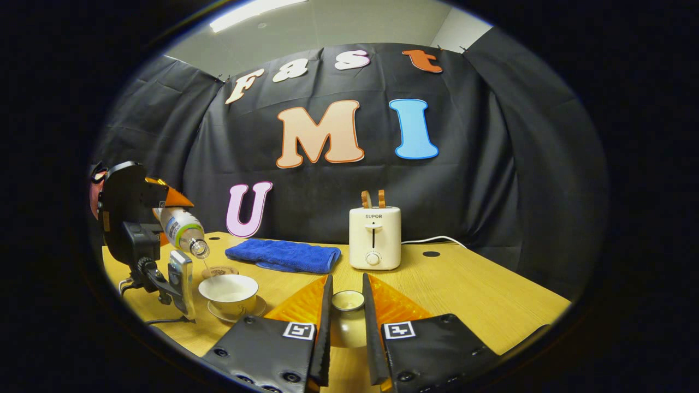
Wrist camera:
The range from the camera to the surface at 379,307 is 8.8 centimetres.
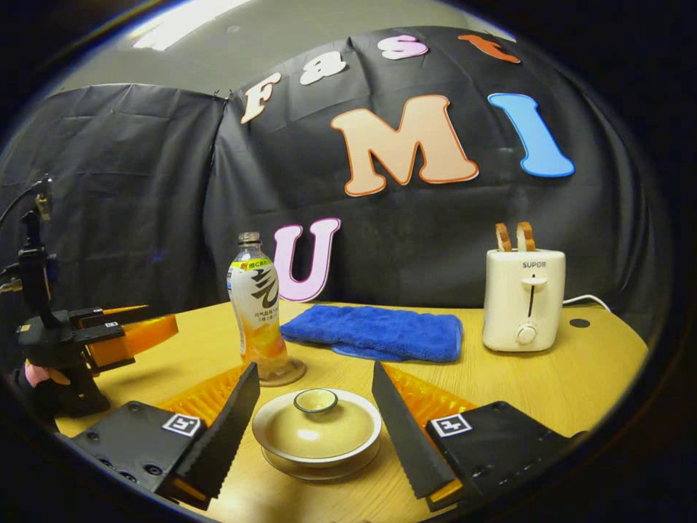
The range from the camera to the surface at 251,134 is 82.0 centimetres.
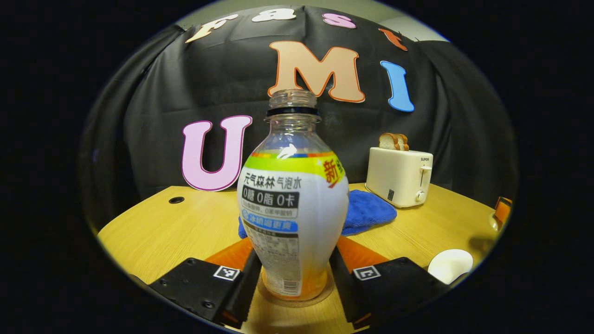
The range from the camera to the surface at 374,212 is 24.2 centimetres.
